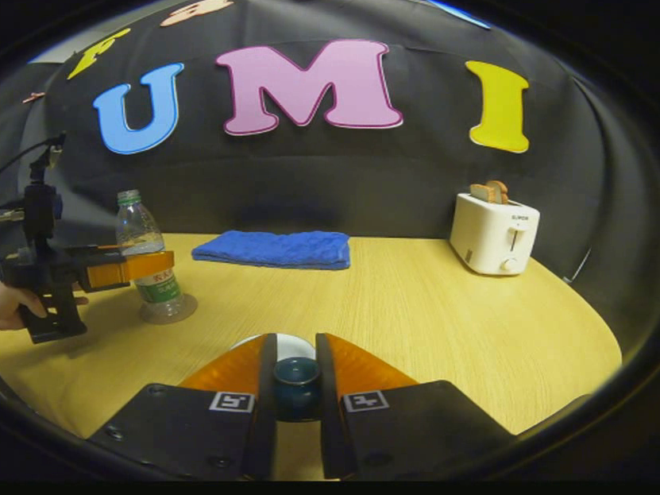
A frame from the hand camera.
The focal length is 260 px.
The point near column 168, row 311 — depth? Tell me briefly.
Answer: The depth is 30 cm.
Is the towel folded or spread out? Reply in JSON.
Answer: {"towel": "folded"}
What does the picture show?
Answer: A gripper holds a small dark teal cup over a wooden table with a blue cloth, a toaster with bread and a plastic bottle held by another gripper, in front of a black backdrop with colourful letters.
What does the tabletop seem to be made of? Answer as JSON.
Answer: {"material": "wood"}
